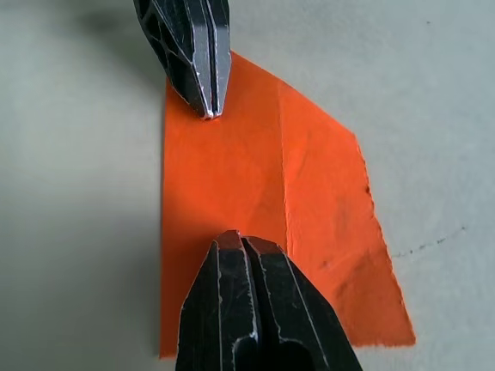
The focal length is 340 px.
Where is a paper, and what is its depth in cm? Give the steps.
Pixel: (272, 171)
Opposite edges: (162, 206), (370, 196)
Span in the image = sqrt((370 - 162)**2 + (206 - 196)**2) = 208 px
Physical span ~ 6.9 cm
Depth = focal length * physical span / span in the image = 340 * 6.9 / 208 = 11.3 cm
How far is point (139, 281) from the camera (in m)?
0.10
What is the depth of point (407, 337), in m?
0.09
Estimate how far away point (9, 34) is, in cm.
13.3
